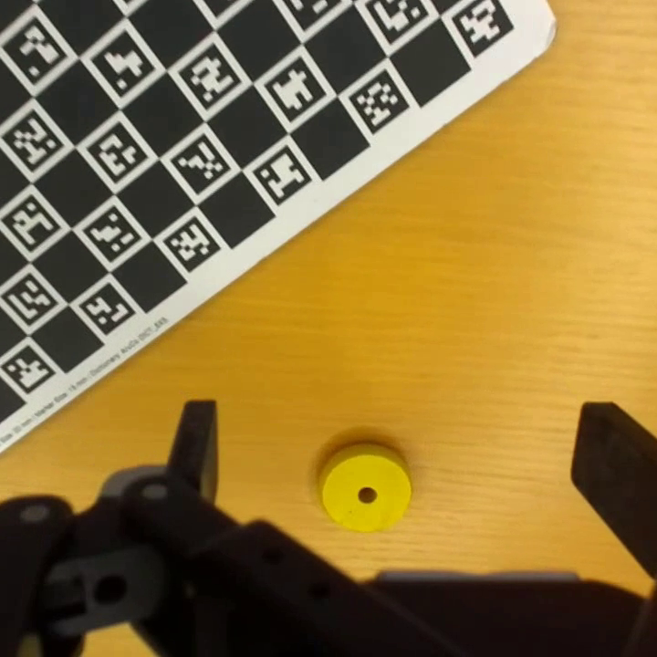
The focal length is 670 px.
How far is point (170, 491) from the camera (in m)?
0.115
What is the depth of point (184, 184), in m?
0.230
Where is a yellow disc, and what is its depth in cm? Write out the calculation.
Location: (365, 484)
Edge pixels: (320, 495), (410, 480)
Span in pixels = √((410 − 320)² + (495 − 480)²) = 91 px
Real span ≈ 3.6 cm
Depth = focal length × real span / span in pixels = 670 × 3.6 / 91 = 26.5 cm
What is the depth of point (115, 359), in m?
0.253
